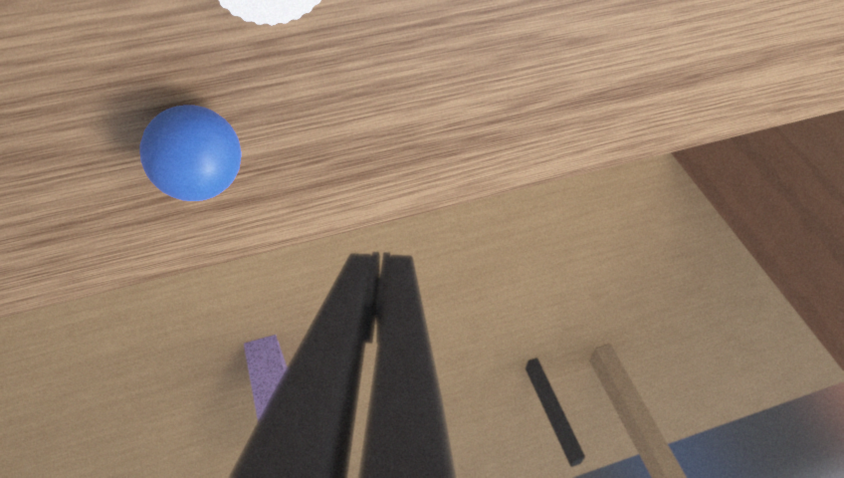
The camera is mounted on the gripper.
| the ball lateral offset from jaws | left 9.1 centimetres |
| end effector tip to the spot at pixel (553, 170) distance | 30.1 centimetres |
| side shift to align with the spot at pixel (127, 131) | left 13.1 centimetres |
